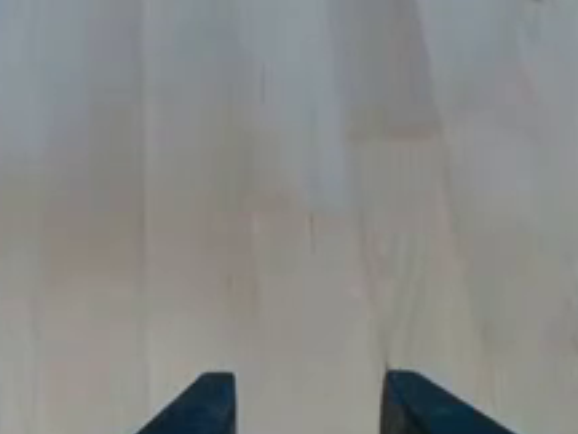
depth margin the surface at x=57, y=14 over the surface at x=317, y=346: 72 mm.
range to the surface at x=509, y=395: 361 mm.
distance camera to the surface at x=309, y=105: 423 mm.
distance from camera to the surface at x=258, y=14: 447 mm.
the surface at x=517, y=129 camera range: 426 mm.
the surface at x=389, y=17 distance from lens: 453 mm.
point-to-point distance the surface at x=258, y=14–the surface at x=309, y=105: 61 mm.
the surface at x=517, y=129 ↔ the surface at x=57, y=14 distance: 235 mm.
